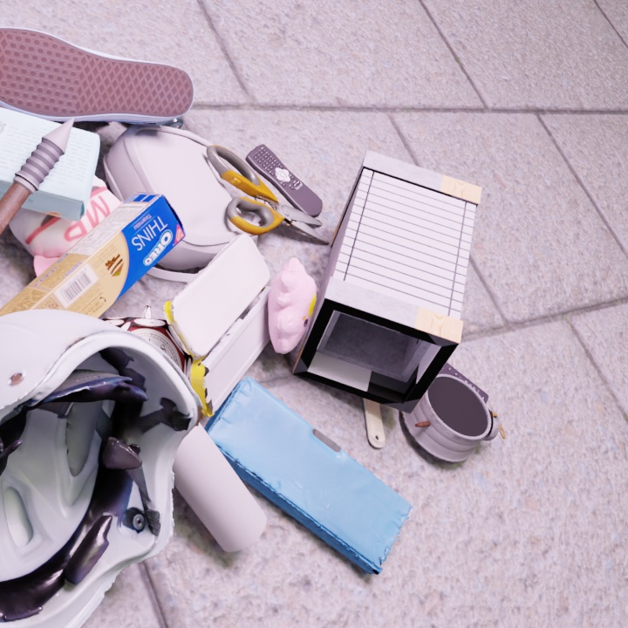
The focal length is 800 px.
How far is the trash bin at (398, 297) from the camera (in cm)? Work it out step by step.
Edges: (435, 172), (362, 397)
True size parallel to the image plane ≈ 27.6 cm
Size in the image = √((435 − 362)² + (397 − 172)²) = 237 px
Depth = focal length × true size ÷ size in the image = 800 × 27.6 ÷ 237 = 93.2 cm
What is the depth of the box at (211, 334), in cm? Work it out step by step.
Edges: (218, 254), (217, 408)
True size parallel to the image plane ≈ 16.0 cm
Size in the image = √((218 − 217)² + (408 − 254)²) = 154 px
Depth = focal length × true size ÷ size in the image = 800 × 16.0 ÷ 154 = 83.1 cm
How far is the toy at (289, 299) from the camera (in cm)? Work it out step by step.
Edges: (301, 263), (276, 352)
True size parallel to the image plane ≈ 10.2 cm
Size in the image = √((301 − 276)² + (352 − 263)²) = 92 px
Depth = focal length × true size ÷ size in the image = 800 × 10.2 ÷ 92 = 88.7 cm
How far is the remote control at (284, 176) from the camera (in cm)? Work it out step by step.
Edges: (252, 149), (319, 215)
True size parallel to the image plane ≈ 12.5 cm
Size in the image = √((319 − 252)² + (215 − 149)²) = 94 px
Depth = focal length × true size ÷ size in the image = 800 × 12.5 ÷ 94 = 106.4 cm
